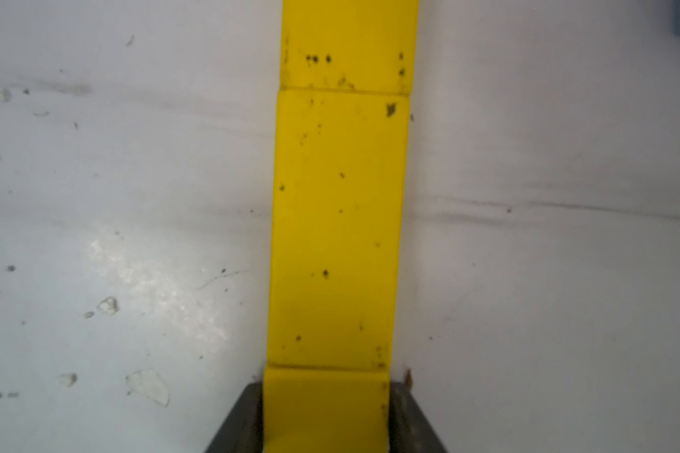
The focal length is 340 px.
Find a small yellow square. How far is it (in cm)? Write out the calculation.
Pixel: (324, 432)
Edge pixels: (264, 427), (388, 429)
Span in pixels = sqrt((388 - 264)**2 + (429 - 427)**2) = 124 px
Real span ~ 3.0 cm
Depth = focal length * real span / span in pixels = 340 * 3.0 / 124 = 8.2 cm
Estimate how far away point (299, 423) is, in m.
0.082
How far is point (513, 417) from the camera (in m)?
0.099
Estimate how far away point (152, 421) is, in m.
0.097
